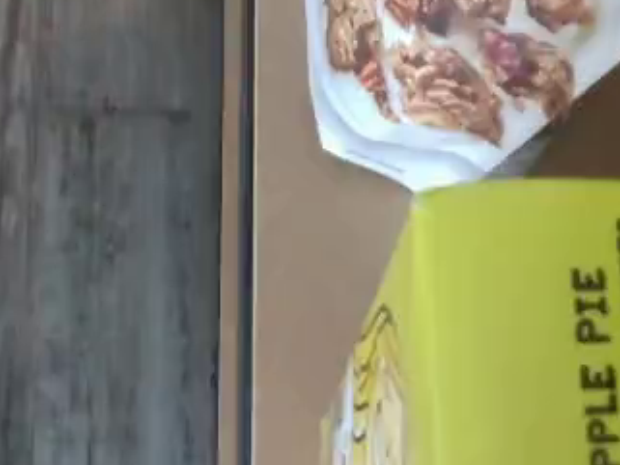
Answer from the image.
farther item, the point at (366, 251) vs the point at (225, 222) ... The point at (225, 222).
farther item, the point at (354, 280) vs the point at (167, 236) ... The point at (167, 236).
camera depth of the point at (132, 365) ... 1015 millimetres.
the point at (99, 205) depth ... 1065 millimetres.
